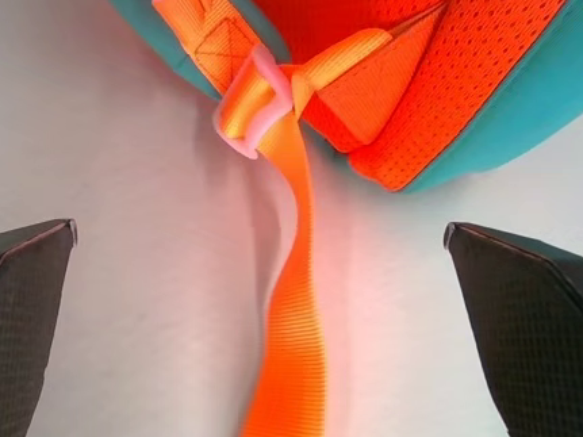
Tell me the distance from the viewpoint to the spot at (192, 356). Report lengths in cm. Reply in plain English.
The photo places the spot at (192, 356) at a depth of 14.7 cm.
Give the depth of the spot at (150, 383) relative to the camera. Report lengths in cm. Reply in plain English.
The z-distance from the camera to the spot at (150, 383) is 14.0 cm.
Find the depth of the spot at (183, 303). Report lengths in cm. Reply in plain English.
The camera sees the spot at (183, 303) at a depth of 15.3 cm.
